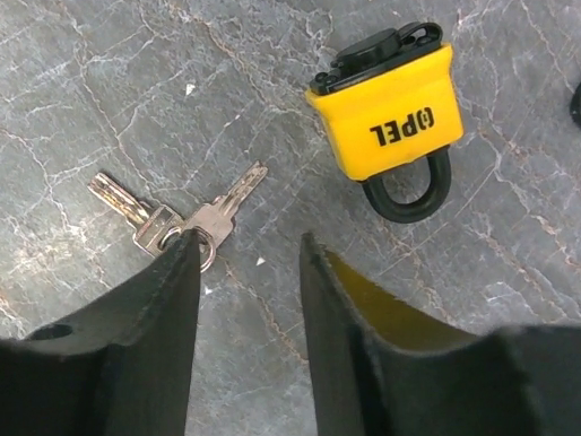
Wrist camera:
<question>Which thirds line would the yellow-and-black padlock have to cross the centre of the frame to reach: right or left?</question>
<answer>left</answer>
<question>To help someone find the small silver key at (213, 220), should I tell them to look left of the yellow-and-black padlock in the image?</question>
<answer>yes</answer>
